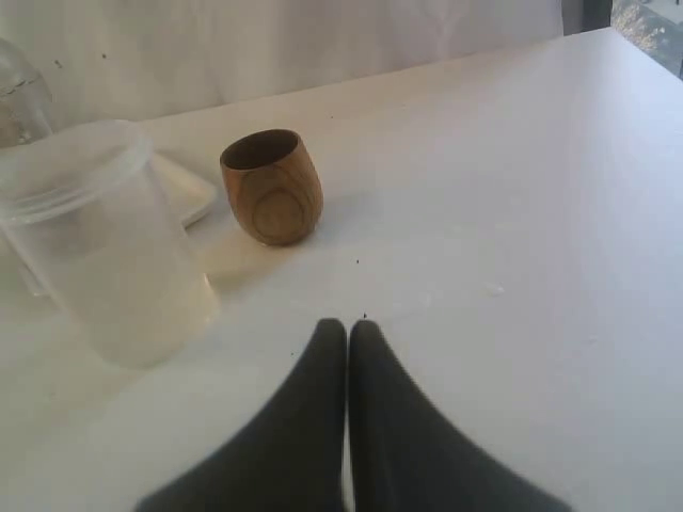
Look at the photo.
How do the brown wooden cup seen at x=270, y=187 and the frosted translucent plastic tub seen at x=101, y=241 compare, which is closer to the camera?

The frosted translucent plastic tub

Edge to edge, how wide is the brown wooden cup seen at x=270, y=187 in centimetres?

7.9 cm

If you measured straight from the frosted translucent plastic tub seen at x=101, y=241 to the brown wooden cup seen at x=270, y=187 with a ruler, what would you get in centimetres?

13.9 cm

